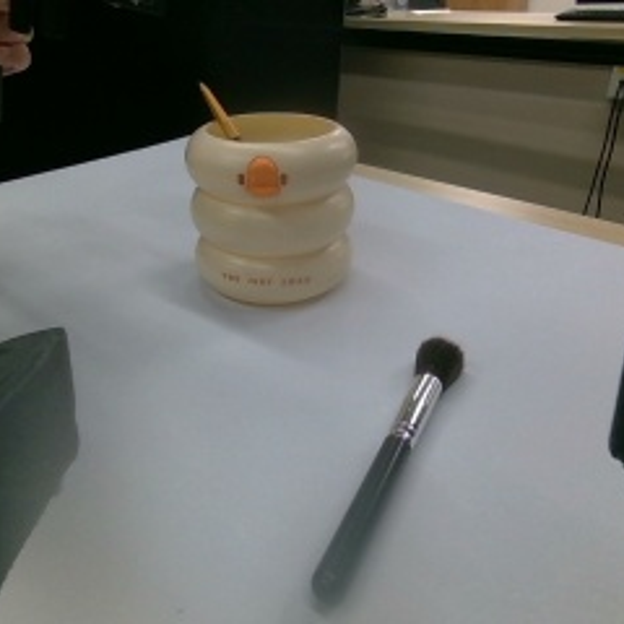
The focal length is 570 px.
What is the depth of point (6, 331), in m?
0.330
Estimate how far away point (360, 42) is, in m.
1.350
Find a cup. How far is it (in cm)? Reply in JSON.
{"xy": [271, 201], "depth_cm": 30.7}
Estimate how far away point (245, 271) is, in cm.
33.3
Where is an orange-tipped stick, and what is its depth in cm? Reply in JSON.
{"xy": [227, 123], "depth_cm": 35.4}
